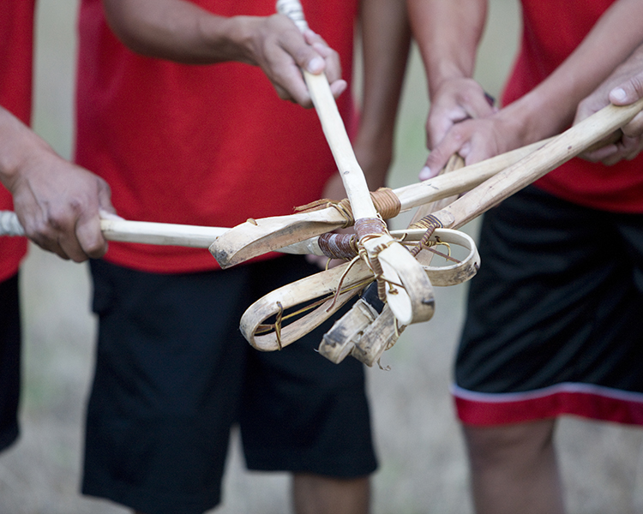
Going straight from the wooden stick @ column 333, row 219 to point column 431, row 32 covers 0.48 m.
distance from point column 396, row 36 to point column 615, row 408 is roughly 0.75 m
Ranking point column 201, row 208 and the wooden stick @ column 333, row 219 by depth, the farther comes out as point column 201, row 208.
The image puts point column 396, row 36 at a depth of 1.65 m.
